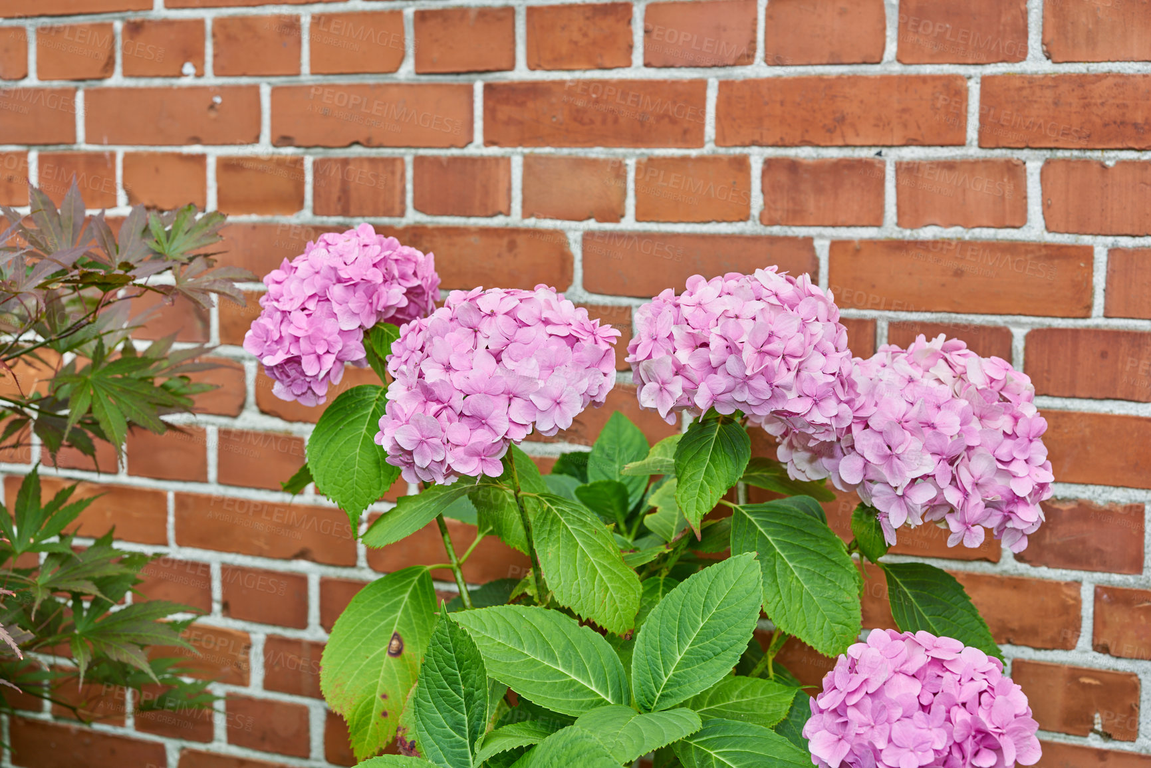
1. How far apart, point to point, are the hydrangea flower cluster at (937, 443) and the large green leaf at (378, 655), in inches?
16
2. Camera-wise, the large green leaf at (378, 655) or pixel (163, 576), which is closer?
large green leaf at (378, 655)
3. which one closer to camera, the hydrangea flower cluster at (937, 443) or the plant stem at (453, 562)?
hydrangea flower cluster
